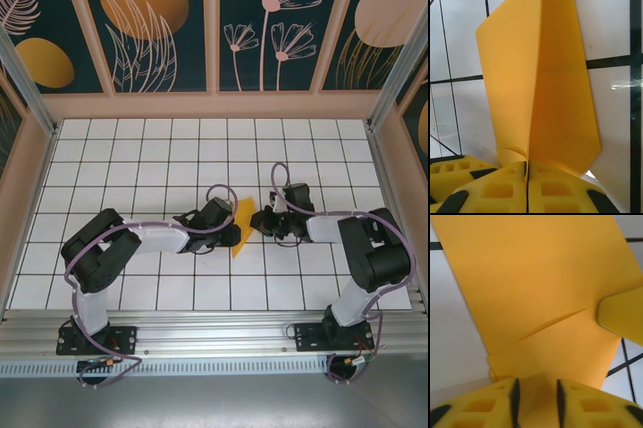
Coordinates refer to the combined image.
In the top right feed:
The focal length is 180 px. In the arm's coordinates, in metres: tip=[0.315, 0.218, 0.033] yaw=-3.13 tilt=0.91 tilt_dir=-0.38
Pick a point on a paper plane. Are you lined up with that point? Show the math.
Paper plane: at (555, 83)
Spot straight below the gripper: (547, 161)
Error right in the picture ≈ 0.005 m
Error up in the picture ≈ 0.044 m
Picture right, in the arm's axes = (cos(yaw), sin(yaw)) = (cos(-3.13), sin(-3.13)) = (-1.000, -0.012)
Picture up, in the arm's axes = (-sin(yaw), cos(yaw)) = (0.012, -1.000)
Move = error right × picture right + error up × picture up = 0.005 × (-1.000, -0.012) + 0.044 × (0.012, -1.000) = (-0.004, -0.044) m
Goal = tip + move = (0.315, 0.218) + (-0.004, -0.044) = (0.311, 0.174) m
Length of the move = √((-0.004)² + (-0.044)²) = 0.044 m
Lined up (within 0.02 m)? 0.044 ≥ 0.02, so no
